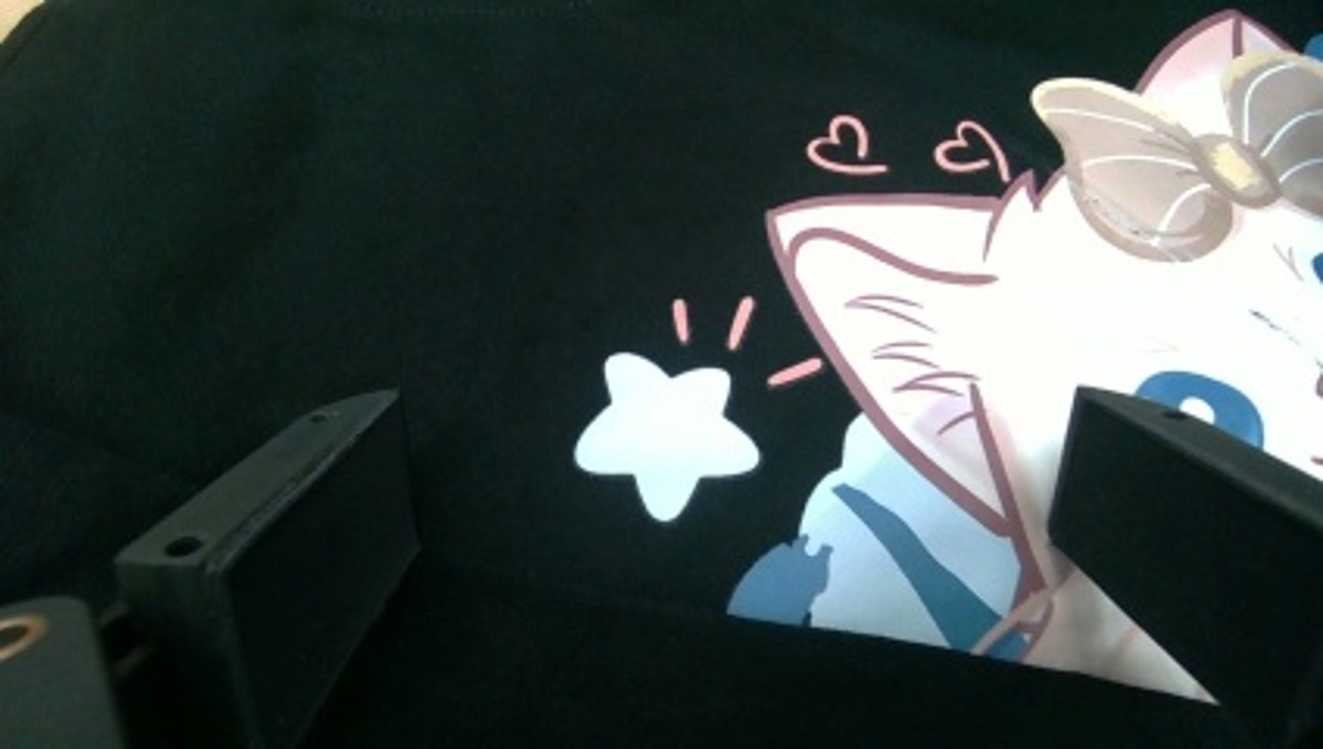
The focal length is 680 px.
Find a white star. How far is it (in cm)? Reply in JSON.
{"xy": [659, 438], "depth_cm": 9.2}
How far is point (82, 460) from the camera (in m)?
0.09
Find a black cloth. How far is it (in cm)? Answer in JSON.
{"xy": [351, 195], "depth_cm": 10.4}
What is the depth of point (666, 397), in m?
0.09
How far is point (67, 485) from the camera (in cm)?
8.7
